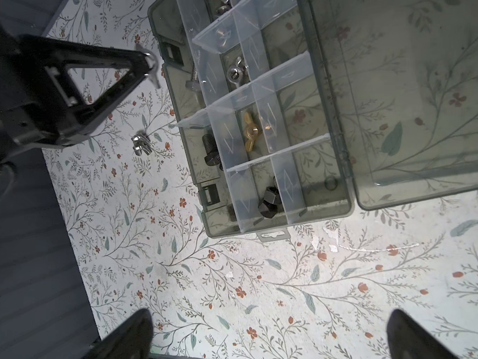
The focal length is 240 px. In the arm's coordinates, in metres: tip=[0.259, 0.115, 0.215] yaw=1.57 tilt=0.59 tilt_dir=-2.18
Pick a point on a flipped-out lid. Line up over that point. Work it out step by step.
Flipped-out lid: at (457, 73)
Going straight down, the gripper lands at: (355, 209)
Error right in the picture ≈ 0.083 m
Error up in the picture ≈ 0.127 m
Picture right, in the arm's axes = (cos(yaw), sin(yaw)) = (cos(1.57), sin(1.57)) = (0.001, 1.000)
Picture up, in the arm's axes = (-sin(yaw), cos(yaw)) = (-1.000, 0.001)
Move = error right × picture right + error up × picture up = 0.083 × (0.001, 1.000) + 0.127 × (-1.000, 0.001) = (-0.127, 0.083) m
New position = tip + move = (0.259, 0.115) + (-0.127, 0.083) = (0.132, 0.198) m
Length of the move = √((-0.127)² + 0.083²) = 0.152 m
Lined up before moving (within 0.02 m)? 0.152 ≥ 0.02, so no
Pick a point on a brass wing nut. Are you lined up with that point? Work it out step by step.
Brass wing nut: at (250, 131)
Going straight down, the gripper lands at: (355, 209)
Error right in the picture ≈ -0.128 m
Error up in the picture ≈ 0.086 m
Picture right, in the arm's axes = (cos(yaw), sin(yaw)) = (cos(1.57), sin(1.57)) = (0.001, 1.000)
Picture up, in the arm's axes = (-sin(yaw), cos(yaw)) = (-1.000, 0.001)
Move = error right × picture right + error up × picture up = -0.128 × (0.001, 1.000) + 0.086 × (-1.000, 0.001) = (-0.086, -0.128) m
New position = tip + move = (0.259, 0.115) + (-0.086, -0.128) = (0.173, -0.013) m
Length of the move = √((-0.086)² + (-0.128)²) = 0.154 m
Lined up (within 0.02 m)? 0.154 ≥ 0.02, so no
